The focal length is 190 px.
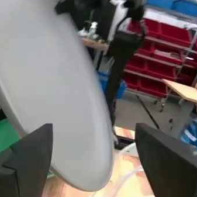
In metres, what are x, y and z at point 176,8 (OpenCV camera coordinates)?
(1.218, -1.430, 3.126)

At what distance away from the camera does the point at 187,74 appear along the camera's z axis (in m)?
3.773

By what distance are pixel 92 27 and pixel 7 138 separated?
2028 mm

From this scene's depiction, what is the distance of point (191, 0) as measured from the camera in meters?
3.093

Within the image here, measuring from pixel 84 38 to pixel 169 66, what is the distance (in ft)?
5.919

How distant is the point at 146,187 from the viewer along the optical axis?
0.605 m

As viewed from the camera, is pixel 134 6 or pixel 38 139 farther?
pixel 134 6

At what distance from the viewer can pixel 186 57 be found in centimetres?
337.6

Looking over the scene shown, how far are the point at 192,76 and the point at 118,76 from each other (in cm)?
357.7

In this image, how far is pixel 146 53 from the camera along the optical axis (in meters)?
3.351

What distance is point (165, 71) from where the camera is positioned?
11.381 feet

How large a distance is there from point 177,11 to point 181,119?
1774 mm

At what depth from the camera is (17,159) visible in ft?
0.201

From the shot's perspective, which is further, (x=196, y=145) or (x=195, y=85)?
(x=195, y=85)

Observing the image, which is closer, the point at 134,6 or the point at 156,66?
the point at 134,6

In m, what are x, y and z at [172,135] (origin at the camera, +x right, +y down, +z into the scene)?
(0.974, 0.494, 2.658)

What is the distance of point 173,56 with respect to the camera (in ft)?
11.043

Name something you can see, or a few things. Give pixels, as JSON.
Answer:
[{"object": "grey plate", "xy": [45, 85]}]
